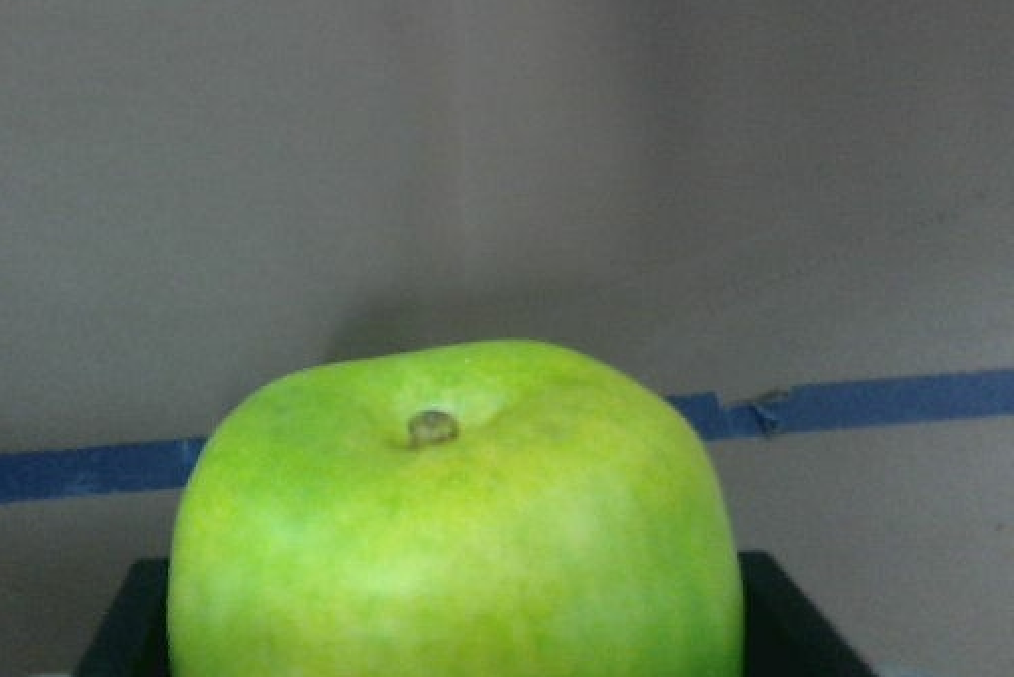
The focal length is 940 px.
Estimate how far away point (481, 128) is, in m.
0.190
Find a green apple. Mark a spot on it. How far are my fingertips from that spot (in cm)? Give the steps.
Where the fingertips would meet: at (445, 580), depth ≈ 16.0 cm
Green apple: at (455, 534), depth ≈ 12.5 cm
Forward = object depth - fingertip depth = 12.5 - 16.0 = -3.5 cm
Right of the fingertips ≈ -0.1 cm
Down from the fingertips ≈ -1.9 cm
Straight-line distance = √(forward² + right² + down²) = √((-3.5)² + (-0.1)² + (-1.9)²) = 4.0 cm
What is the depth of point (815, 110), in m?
0.193
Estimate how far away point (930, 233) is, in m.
0.195
